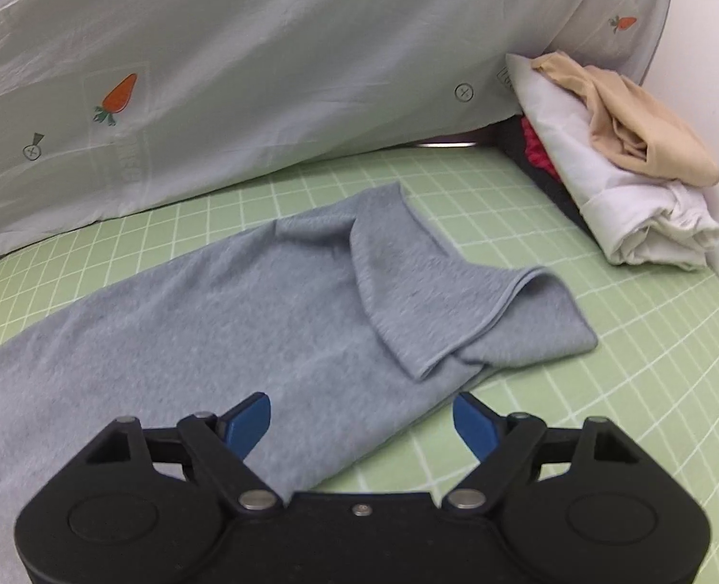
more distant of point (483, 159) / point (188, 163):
Point (483, 159).
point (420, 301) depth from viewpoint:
27.3 cm.
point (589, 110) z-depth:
32.8 cm.
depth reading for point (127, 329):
25.0 cm.
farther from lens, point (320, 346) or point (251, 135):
Point (251, 135).
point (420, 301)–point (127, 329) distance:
24.3 cm.
